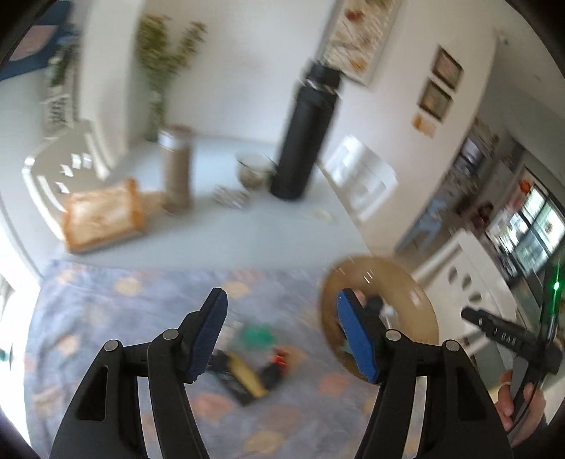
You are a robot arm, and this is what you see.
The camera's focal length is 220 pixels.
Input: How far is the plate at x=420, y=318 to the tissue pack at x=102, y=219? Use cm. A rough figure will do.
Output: ~66 cm
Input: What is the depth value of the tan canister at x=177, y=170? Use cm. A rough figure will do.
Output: I'd say 39 cm.
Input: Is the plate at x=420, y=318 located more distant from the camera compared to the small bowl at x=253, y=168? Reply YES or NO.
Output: NO
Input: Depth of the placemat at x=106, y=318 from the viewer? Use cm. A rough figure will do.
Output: About 25 cm from the camera.
